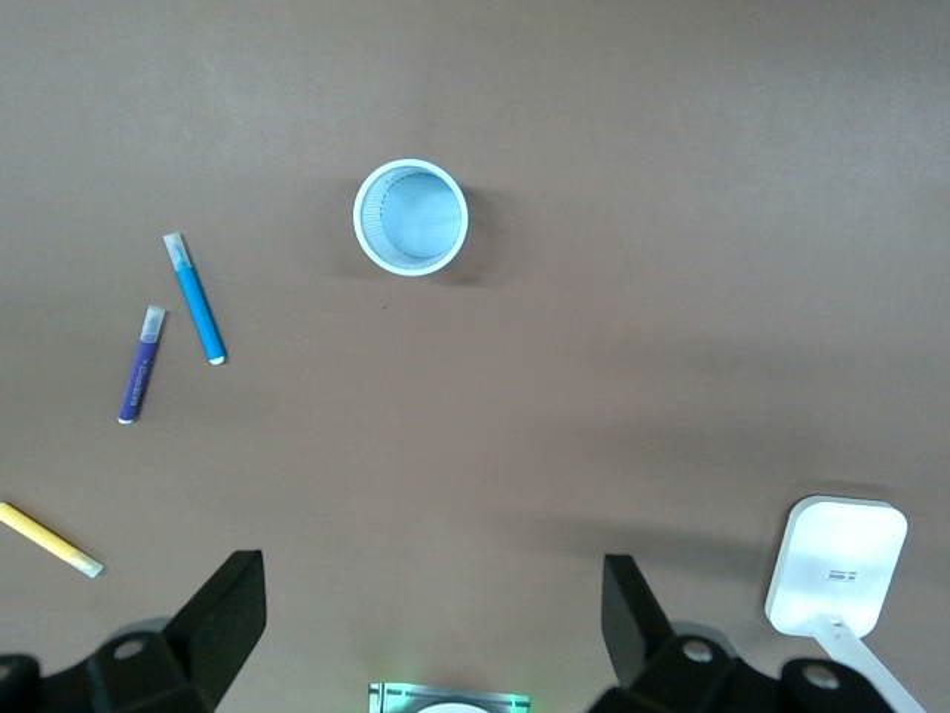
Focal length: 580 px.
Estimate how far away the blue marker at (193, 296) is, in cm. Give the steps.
Actual size ≈ 13.4 cm
Edge pixels: (170, 233), (218, 362)
Size in pixels = √((218 - 170)² + (362 - 233)²) = 138 px
Distance = focal length × actual size / size in pixels = 580 × 13.4 / 138 = 56.3 cm
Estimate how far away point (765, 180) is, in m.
0.531
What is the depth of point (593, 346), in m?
0.577
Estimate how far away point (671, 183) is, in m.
0.534
